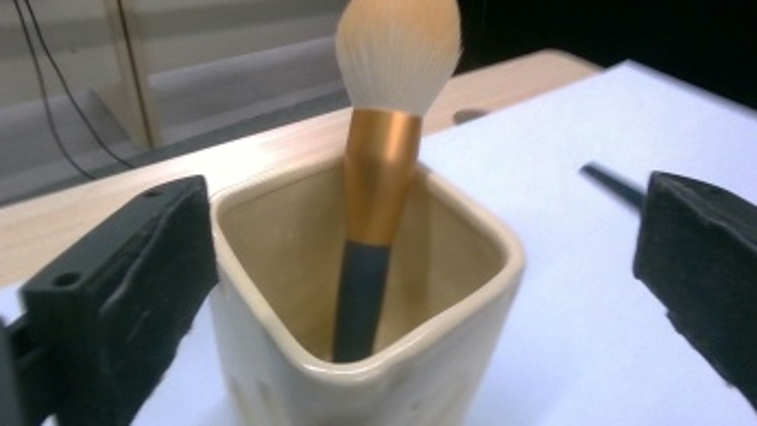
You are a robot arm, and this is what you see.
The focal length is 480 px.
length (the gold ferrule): 45 mm.
